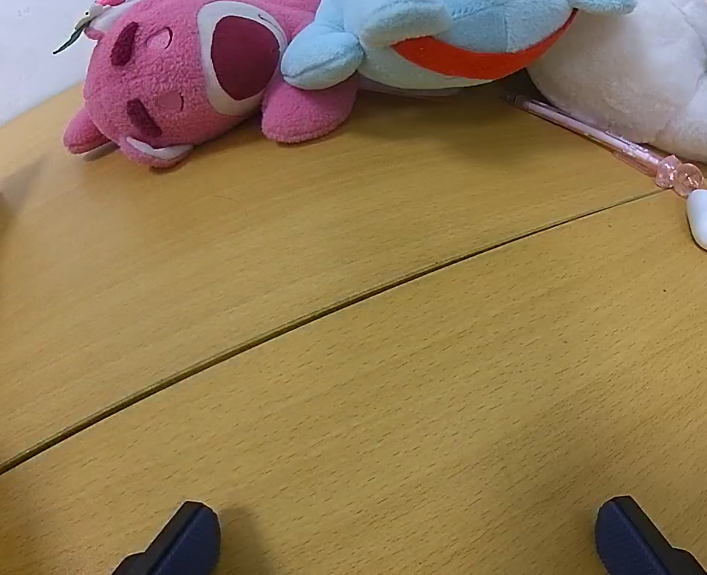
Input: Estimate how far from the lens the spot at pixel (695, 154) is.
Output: 22.4 cm.
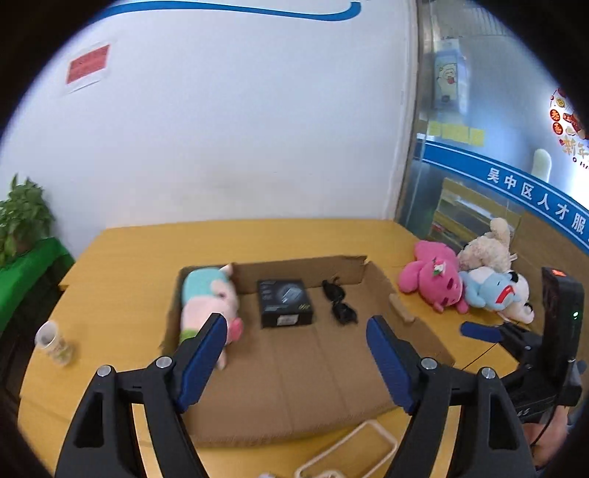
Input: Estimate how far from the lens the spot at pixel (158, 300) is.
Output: 44.3 cm.
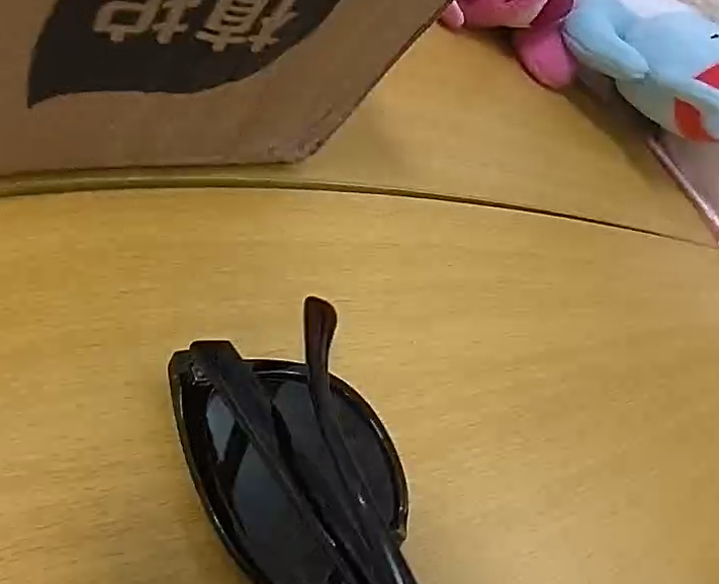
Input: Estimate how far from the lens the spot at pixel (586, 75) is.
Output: 51.1 cm.
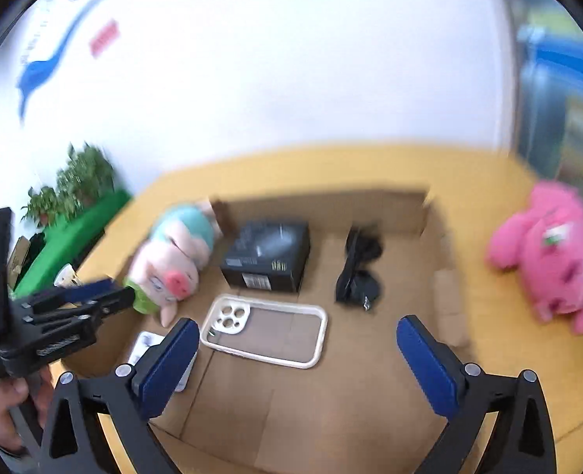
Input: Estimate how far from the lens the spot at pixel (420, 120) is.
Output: 60.1 cm.
